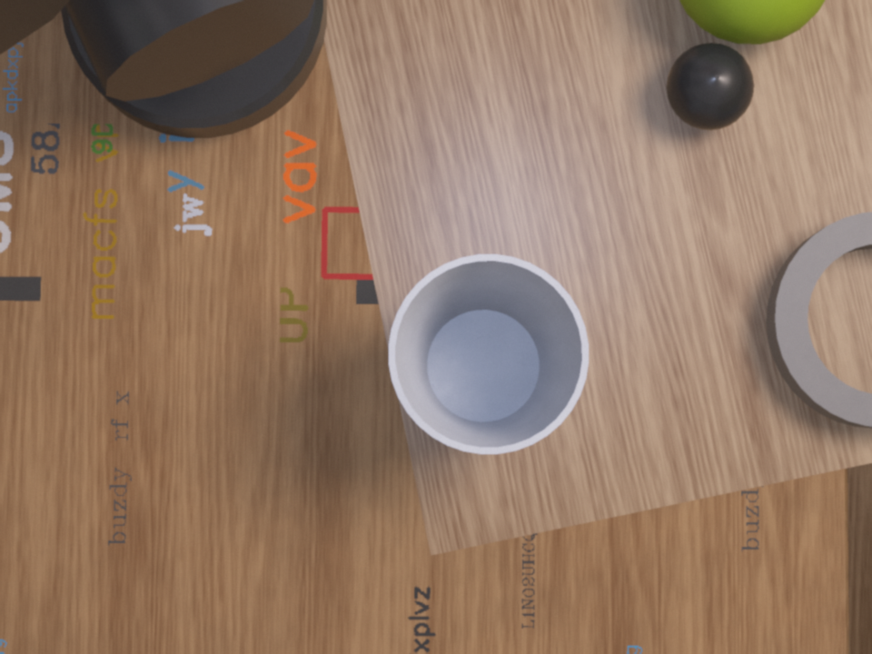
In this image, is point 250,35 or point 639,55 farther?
point 639,55

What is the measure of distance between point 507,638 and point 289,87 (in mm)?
299

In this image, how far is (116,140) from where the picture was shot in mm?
896

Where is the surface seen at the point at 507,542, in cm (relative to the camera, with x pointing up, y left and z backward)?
(-11.0, -3.6, -88.0)

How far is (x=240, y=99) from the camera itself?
0.862m

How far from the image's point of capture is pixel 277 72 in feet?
2.830

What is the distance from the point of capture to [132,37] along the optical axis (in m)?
0.722

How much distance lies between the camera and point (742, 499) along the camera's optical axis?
0.881m

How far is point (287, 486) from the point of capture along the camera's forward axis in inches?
34.75

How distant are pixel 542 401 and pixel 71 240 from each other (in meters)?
0.259

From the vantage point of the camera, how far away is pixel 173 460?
88.4cm

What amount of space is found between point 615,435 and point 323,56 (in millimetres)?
247

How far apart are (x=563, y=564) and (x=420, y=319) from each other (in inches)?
6.11

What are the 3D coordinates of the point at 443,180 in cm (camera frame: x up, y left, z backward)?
(7.6, -0.4, -89.4)

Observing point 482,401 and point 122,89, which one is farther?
point 482,401

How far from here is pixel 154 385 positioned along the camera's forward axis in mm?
887
